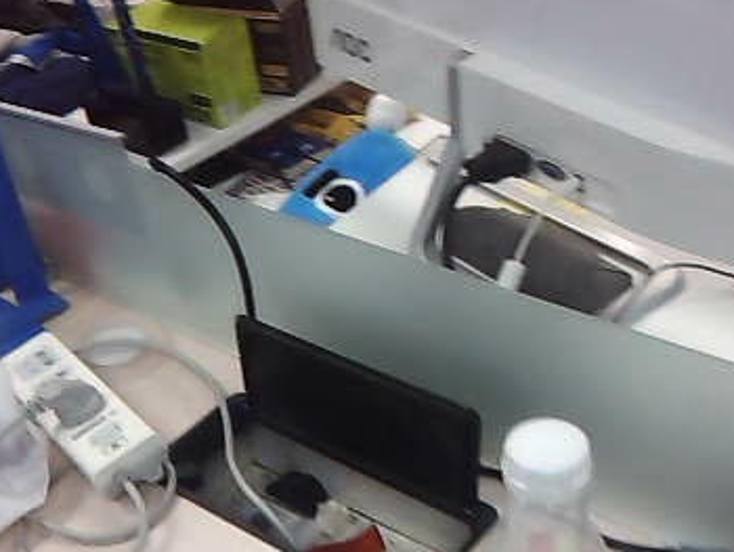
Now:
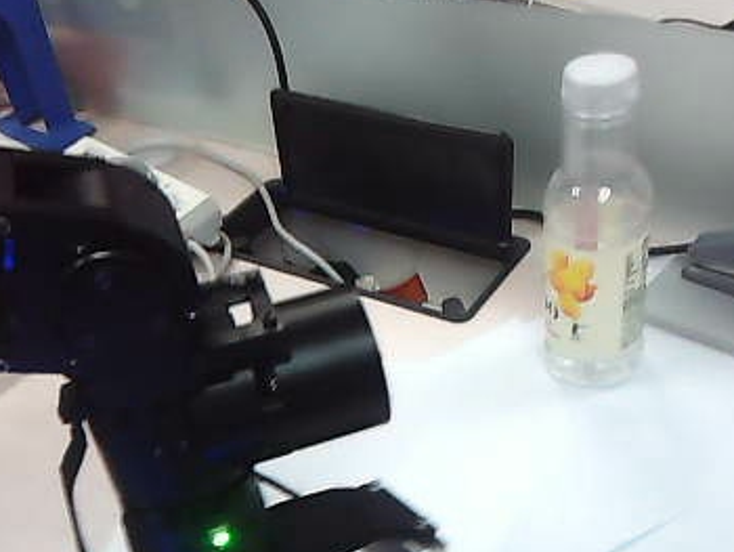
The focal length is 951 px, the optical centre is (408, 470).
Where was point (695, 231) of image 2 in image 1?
[675, 538]
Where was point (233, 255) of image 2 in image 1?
[176, 489]
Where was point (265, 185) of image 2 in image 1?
[227, 401]
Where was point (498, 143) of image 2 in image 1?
[464, 418]
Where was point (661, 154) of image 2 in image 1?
[642, 455]
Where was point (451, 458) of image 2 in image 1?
out of view
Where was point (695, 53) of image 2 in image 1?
[681, 373]
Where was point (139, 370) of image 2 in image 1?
moved
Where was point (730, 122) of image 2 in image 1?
[718, 446]
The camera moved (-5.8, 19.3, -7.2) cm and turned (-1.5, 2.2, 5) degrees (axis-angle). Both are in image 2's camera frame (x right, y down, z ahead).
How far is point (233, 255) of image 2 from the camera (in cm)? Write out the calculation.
Same point in image 1: (176, 489)
Lens distortion: small
Corrected for the turn = (176, 489) rotated by (1.5, -2.2, -5) degrees = (139, 486)
Disparity in y = 486 - 255 = 231 px
Pixels from centre = 486 - 470 = 16 px
Depth = (focal length · move down - pixels from centre · move ahead) / disparity = (951 · 19.3 - 16 · (-7.2)) / 231 = (18354.3 - (-115.2)) / 231 = 18469.5 / 231 = 80.0 cm
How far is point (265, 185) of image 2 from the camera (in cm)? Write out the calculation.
Same point in image 1: (227, 401)
Lens distortion: small
Corrected for the turn = (227, 401) rotated by (1.5, -2.2, -5) degrees = (182, 393)
Disparity in y = 393 - 185 = 208 px
Pixels from centre = 393 - 470 = -77 px
Depth = (focal length · move down - pixels from centre · move ahead) / disparity = (951 · 19.3 - (-77) · (-7.2)) / 208 = (18354.3 - 554.4) / 208 = 17799.9 / 208 = 85.6 cm
